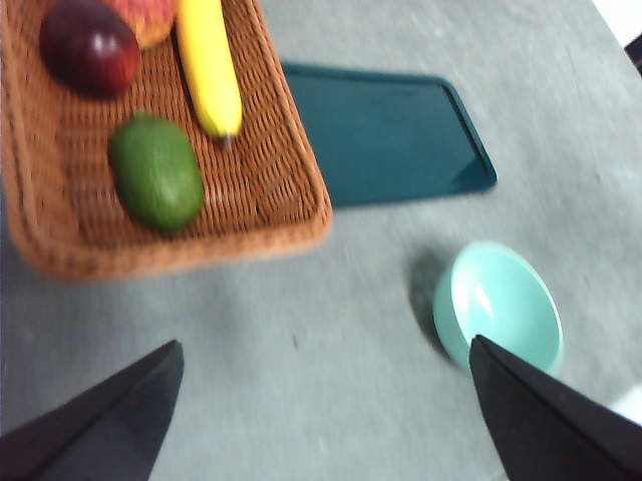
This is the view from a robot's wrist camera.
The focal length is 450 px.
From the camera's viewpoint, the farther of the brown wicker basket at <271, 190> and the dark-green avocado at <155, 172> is the brown wicker basket.
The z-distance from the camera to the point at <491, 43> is 27.0 inches.
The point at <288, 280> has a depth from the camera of 14.4 inches.
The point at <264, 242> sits 11.7 inches from the camera.
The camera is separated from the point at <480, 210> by 20.2 inches.
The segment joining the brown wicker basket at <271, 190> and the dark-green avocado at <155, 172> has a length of 3.9 inches.
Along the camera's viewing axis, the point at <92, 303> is 11.6 inches out.
